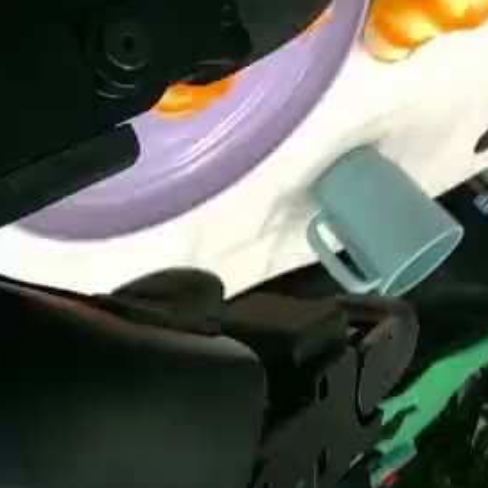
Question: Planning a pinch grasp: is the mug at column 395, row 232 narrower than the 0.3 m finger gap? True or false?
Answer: True.

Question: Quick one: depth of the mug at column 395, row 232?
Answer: Approximately 0.513 m.

